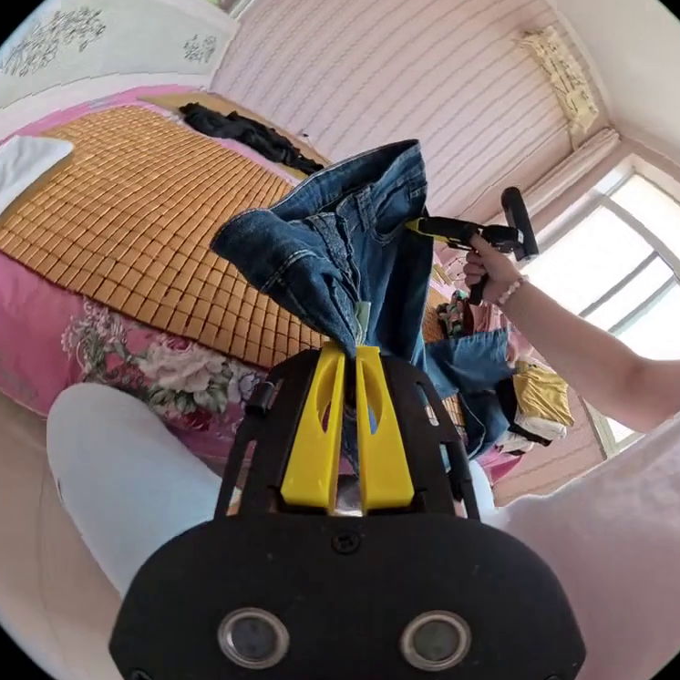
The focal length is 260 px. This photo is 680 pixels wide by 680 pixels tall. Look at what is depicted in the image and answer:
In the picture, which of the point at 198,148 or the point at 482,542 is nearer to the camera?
the point at 482,542

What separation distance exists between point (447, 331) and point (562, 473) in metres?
1.57

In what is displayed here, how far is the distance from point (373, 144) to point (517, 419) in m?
2.30

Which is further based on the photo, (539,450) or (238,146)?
(539,450)

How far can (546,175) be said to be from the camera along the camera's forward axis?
185.3 cm

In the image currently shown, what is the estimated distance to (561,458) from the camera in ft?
4.54

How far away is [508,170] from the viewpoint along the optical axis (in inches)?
75.24

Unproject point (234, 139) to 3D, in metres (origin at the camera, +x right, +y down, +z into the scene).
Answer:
(-0.519, -0.957, 0.955)

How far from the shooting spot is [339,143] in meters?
1.83

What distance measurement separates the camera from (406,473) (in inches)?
2.60

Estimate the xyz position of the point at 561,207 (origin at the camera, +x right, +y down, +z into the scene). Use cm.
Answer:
(219.3, -133.8, 175.3)

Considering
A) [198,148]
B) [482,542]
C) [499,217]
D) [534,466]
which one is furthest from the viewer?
[499,217]

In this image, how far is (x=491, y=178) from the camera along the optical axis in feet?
6.58

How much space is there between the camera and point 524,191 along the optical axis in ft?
6.51

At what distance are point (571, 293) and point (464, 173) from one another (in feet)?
5.04

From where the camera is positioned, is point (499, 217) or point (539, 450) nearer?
point (539, 450)

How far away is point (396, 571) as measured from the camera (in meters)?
0.04

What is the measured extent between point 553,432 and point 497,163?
2.46 meters

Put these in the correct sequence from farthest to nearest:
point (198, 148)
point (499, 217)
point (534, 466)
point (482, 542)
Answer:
point (499, 217)
point (534, 466)
point (198, 148)
point (482, 542)

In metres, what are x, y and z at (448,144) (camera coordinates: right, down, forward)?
(0.962, -1.781, 1.800)

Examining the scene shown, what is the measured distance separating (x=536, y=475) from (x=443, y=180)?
275.2 centimetres

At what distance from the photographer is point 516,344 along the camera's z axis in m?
1.04

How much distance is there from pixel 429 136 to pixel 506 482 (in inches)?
120.85
